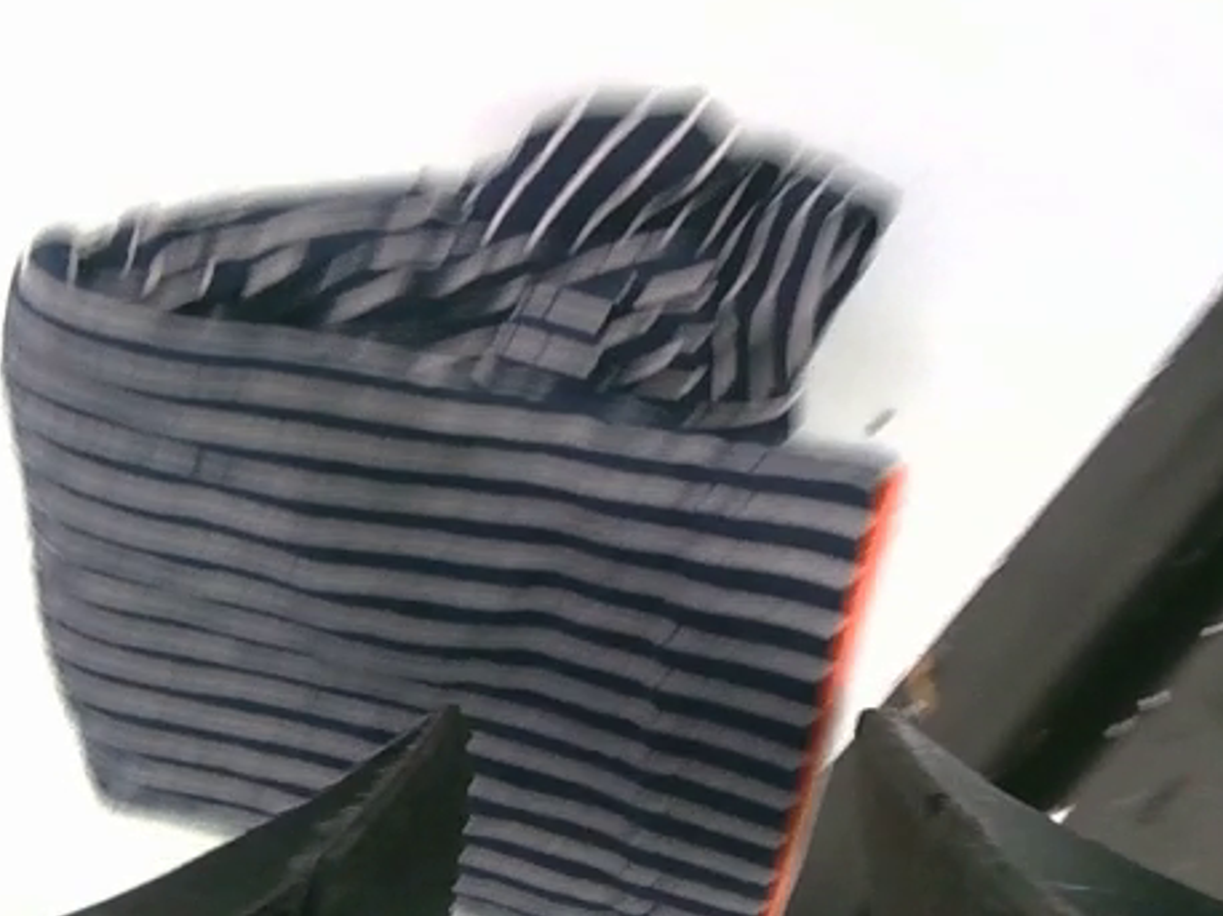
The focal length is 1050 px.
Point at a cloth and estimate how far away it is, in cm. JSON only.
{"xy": [385, 452], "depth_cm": 15.1}
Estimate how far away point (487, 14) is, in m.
0.175
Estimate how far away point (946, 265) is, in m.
0.177
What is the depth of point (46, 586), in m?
0.172
